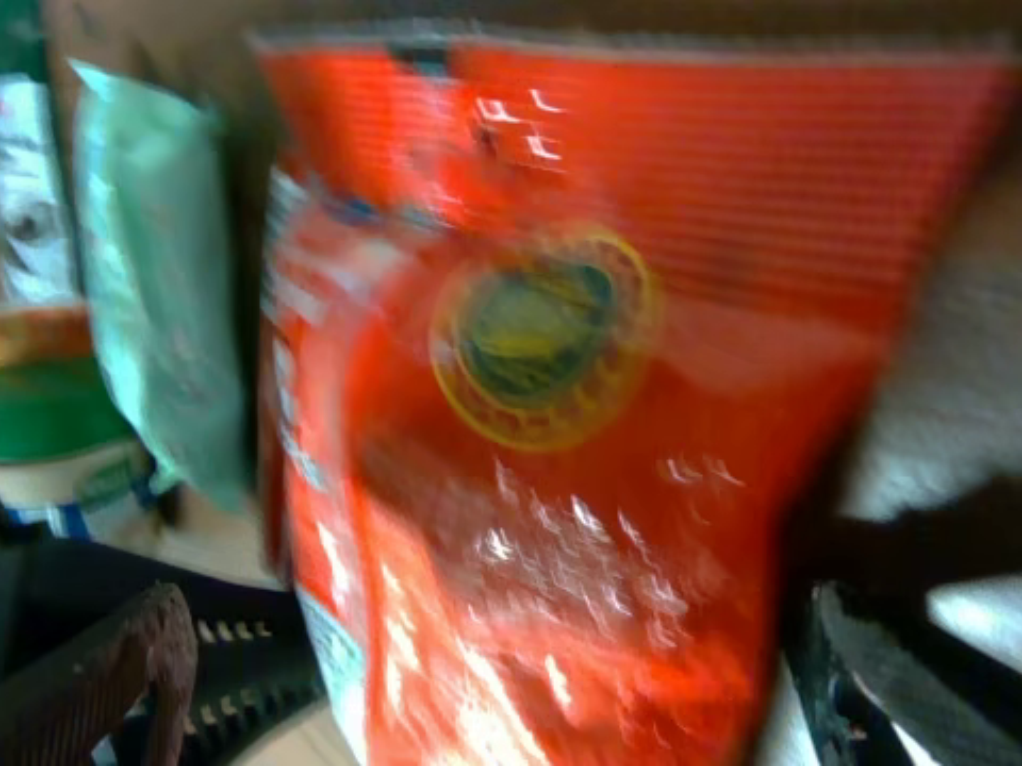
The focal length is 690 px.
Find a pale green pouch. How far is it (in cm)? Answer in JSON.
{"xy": [147, 171], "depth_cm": 18.1}
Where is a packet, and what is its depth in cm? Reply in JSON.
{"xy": [582, 384], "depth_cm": 9.1}
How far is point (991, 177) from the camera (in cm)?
7.1
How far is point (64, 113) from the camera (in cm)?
28.8
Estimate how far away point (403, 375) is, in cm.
10.3
